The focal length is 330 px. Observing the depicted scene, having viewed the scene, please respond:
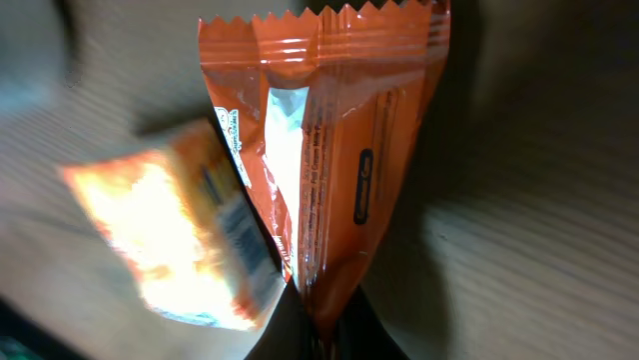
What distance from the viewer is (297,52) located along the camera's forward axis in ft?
0.23

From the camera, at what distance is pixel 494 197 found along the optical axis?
87mm

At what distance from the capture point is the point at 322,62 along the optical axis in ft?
0.23

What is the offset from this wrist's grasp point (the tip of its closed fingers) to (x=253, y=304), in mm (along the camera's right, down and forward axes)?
(-23, 11, 23)

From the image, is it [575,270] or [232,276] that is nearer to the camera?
[575,270]

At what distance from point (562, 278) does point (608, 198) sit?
0.089ft

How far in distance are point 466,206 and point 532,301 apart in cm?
3.7

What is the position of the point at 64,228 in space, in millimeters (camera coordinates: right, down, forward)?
(-154, 30, 196)

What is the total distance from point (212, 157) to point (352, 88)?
56 millimetres

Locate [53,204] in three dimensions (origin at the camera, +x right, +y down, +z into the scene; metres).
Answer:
(-0.154, 0.015, 0.187)

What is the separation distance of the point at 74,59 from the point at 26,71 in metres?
0.02

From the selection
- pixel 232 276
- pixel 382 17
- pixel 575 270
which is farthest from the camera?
pixel 232 276

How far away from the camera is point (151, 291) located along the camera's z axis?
120 mm

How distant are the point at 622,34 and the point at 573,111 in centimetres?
1.6

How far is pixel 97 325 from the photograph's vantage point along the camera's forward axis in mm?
254

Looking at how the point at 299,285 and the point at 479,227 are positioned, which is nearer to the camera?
the point at 299,285

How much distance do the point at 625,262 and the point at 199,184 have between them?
117 mm

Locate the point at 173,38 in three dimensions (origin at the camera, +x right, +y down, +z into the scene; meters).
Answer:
(-0.046, -0.044, 0.102)

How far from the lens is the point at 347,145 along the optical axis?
0.07m

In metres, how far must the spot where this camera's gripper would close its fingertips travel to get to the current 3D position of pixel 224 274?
0.03

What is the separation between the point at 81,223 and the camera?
0.18 m

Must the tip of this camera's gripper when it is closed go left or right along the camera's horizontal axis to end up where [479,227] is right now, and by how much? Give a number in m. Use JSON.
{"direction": "right", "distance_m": 0.047}

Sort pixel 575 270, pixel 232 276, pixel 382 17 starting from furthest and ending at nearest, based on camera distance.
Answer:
pixel 232 276, pixel 575 270, pixel 382 17

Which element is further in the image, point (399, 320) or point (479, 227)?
point (399, 320)

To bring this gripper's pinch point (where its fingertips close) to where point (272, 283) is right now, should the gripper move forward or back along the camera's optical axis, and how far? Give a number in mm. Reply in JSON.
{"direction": "forward", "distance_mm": 31}

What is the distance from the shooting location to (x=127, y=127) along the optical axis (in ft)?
0.43

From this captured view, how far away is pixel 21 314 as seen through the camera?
320 mm
